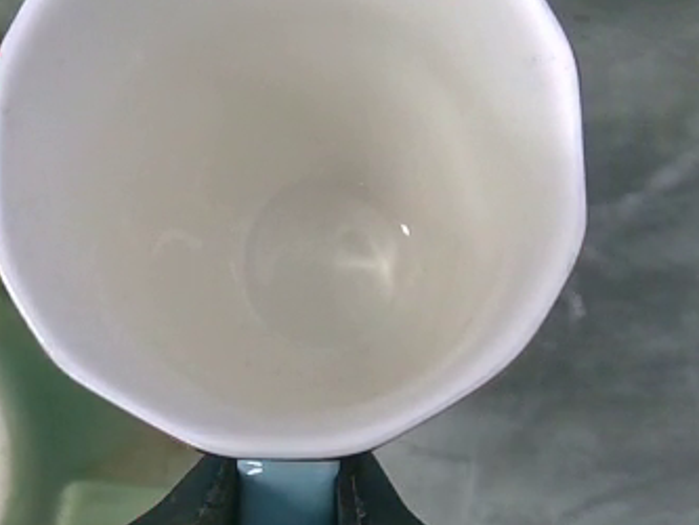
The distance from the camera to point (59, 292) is 0.111m.
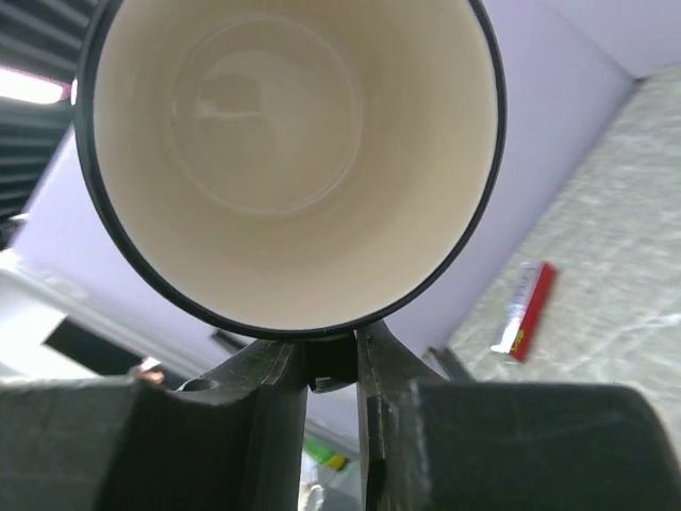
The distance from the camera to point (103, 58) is 0.078m.
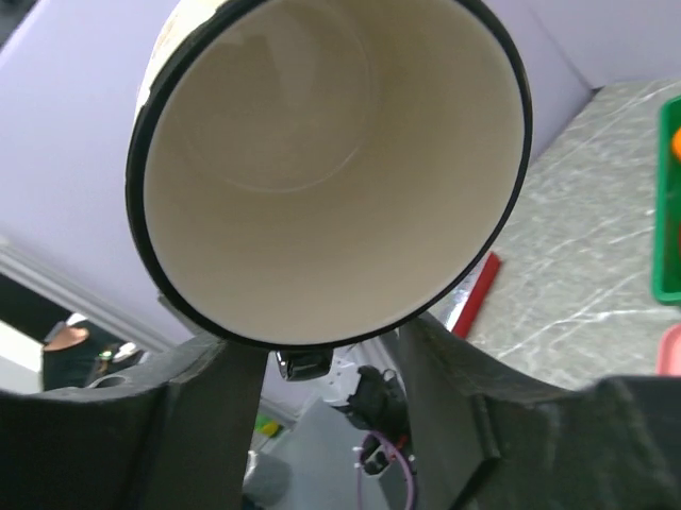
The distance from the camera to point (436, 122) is 0.114m.
